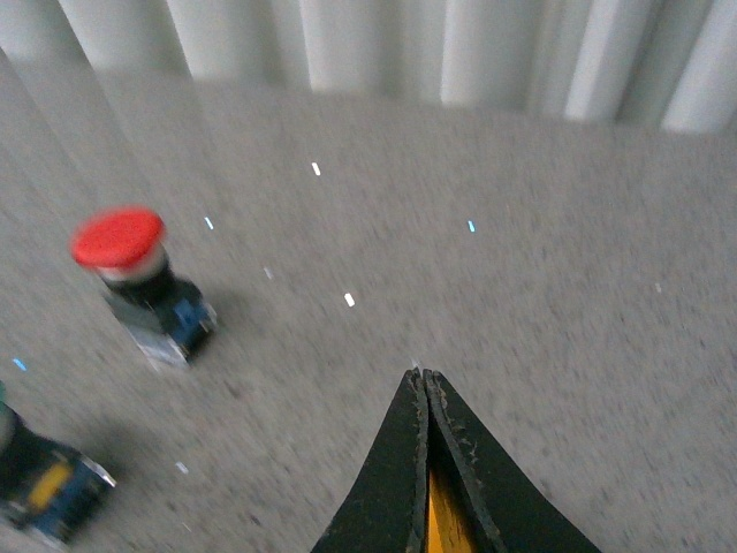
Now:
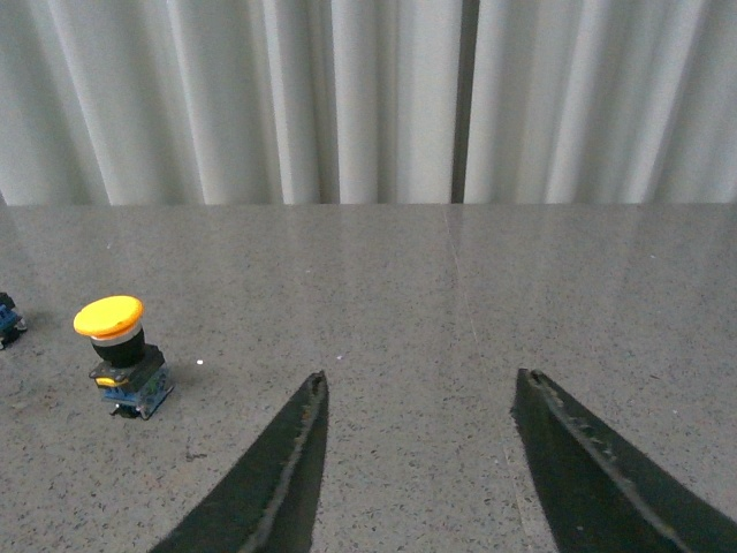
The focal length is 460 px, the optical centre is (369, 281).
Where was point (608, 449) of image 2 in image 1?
on the gripper
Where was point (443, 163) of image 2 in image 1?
out of view
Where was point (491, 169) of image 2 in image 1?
out of view
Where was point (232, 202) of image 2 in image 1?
[465, 100]
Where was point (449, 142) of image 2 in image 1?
out of view
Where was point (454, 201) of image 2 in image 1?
out of view
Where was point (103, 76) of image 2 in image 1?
out of view
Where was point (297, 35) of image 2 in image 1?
out of view
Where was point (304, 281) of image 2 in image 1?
[637, 314]
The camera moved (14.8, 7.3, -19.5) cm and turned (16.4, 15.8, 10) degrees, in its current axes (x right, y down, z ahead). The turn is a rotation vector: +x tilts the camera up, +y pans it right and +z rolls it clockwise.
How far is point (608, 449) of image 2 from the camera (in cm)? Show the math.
In image 1: it moves with the camera, so can't triangulate
Depth ≈ 7.1 cm
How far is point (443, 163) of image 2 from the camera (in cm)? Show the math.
In image 1: out of view, so can't triangulate
Depth ≈ 63.6 cm
